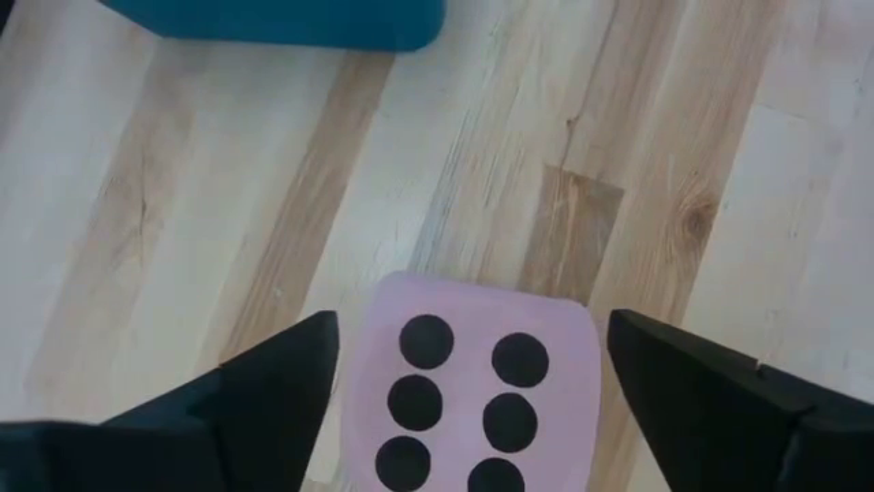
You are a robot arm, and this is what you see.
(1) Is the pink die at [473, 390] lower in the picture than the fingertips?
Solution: Yes
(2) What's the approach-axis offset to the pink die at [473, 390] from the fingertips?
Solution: 1.5 cm
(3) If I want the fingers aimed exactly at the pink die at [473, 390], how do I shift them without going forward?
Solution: Left: 0.0 cm, down: 3.0 cm
